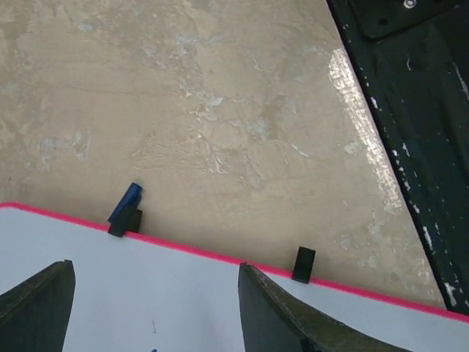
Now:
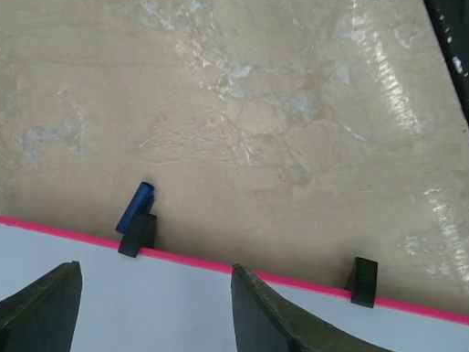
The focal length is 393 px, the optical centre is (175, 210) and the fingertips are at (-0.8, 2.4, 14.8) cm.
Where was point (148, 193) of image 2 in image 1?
[136, 192]
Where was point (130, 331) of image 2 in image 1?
[111, 294]
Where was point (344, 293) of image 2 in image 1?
[286, 273]
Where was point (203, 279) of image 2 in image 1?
[176, 258]
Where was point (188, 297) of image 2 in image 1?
[163, 271]
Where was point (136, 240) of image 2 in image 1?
[123, 225]
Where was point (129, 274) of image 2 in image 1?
[115, 251]
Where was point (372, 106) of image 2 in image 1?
[313, 131]
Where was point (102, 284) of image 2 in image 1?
[92, 258]
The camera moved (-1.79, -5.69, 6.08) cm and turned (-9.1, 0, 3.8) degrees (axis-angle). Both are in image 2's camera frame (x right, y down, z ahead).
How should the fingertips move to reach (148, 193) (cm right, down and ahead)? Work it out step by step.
Match in image 1: (136, 192)
Lens distortion: small
Corrected for the turn = (136, 192) rotated by (9.1, 0, -3.8) degrees = (132, 131)
Disparity in y = 131 - 193 = -62 px
Pixels from centre = 131 - 210 = -79 px
Depth = (focal length · move down - pixels from centre · move ahead) / disparity = (393 · (-5.69) - (-79) · 6.08) / (-62) = (-2236.17 - (-480.32)) / (-62) = -1755.85 / (-62) = 28.3 cm
Right of the camera = (x - centre x) · depth / focal length = (148 - 175) · 28.3 / 393 = -1.9 cm
Down from the camera = (y - centre y) · depth / focal length = (193 - 210) · 28.3 / 393 = -1.2 cm
Offset = (right, down, depth) - fingertips = (-1.9, -1.2, 28.3) - (-0.8, 2.4, 14.8) = (-1.1, -3.6, 13.5) cm
Between the fingers? no
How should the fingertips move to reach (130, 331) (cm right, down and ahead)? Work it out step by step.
Match in image 1: (111, 294)
Lens distortion: small
Corrected for the turn = (111, 294) rotated by (9.1, 0, -3.8) degrees = (116, 234)
Disparity in y = 234 - 331 = -97 px
Pixels from centre = 234 - 210 = 24 px
Depth = (focal length · move down - pixels from centre · move ahead) / disparity = (393 · (-5.69) - 24 · 6.08) / (-97) = (-2236.17 - 145.92) / (-97) = -2382.09 / (-97) = 24.6 cm
Right of the camera = (x - centre x) · depth / focal length = (130 - 175) · 24.6 / 393 = -2.8 cm
Down from the camera = (y - centre y) · depth / focal length = (331 - 210) · 24.6 / 393 = 7.6 cm
Offset = (right, down, depth) - fingertips = (-2.8, 7.6, 24.6) - (-0.8, 2.4, 14.8) = (-2.0, 5.2, 9.8) cm
Between the fingers? no
